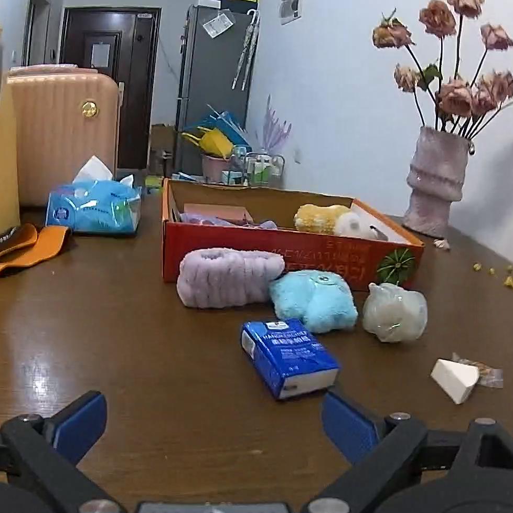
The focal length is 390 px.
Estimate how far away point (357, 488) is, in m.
0.066
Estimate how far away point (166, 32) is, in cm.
393.3
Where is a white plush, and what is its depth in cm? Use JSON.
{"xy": [356, 224], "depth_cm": 56.0}
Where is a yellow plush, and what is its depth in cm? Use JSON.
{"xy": [319, 217], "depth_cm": 60.5}
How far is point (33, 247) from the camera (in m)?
0.481
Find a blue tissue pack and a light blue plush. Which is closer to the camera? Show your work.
Blue tissue pack: pixel (288, 357), depth ≈ 29.2 cm
Light blue plush: pixel (316, 298), depth ≈ 38.0 cm
Depths: 29.2 < 38.0
Answer: blue tissue pack
